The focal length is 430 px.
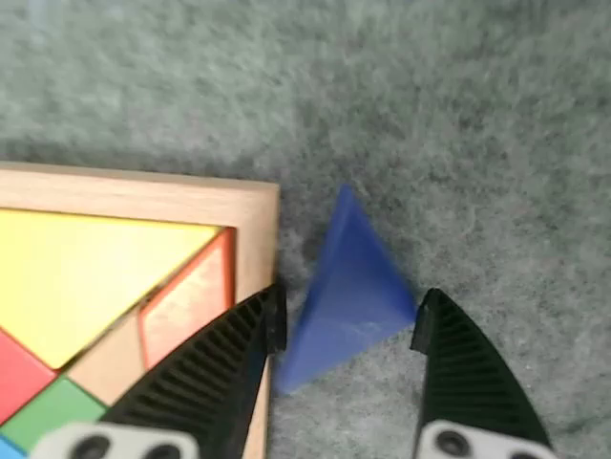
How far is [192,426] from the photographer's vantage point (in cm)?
7.9

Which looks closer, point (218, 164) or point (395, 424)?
point (218, 164)

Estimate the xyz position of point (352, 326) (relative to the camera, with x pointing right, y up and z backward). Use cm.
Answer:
(1.4, -2.8, -12.0)

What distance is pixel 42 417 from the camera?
14.0cm

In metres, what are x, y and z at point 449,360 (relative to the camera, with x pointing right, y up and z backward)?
(0.032, -0.029, -0.094)

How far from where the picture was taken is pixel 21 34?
10.9cm

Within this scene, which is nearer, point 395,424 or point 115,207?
point 115,207

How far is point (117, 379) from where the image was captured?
5.25 inches

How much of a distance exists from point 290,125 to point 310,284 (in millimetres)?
44

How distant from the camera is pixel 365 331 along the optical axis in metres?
0.121

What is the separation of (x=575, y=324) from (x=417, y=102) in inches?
3.16

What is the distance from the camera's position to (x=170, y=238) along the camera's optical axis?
0.115 metres

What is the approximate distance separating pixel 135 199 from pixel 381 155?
6.5cm

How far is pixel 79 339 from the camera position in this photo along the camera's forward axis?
128 mm

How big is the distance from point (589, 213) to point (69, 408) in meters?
0.164

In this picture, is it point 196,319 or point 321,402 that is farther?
point 321,402

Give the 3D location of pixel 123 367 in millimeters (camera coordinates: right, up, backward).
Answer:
(-54, -43, -132)

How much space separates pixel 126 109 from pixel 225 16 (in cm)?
3.5

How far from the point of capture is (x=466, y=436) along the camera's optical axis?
7.4cm

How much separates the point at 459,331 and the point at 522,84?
0.203ft

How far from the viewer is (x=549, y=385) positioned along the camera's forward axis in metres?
0.135
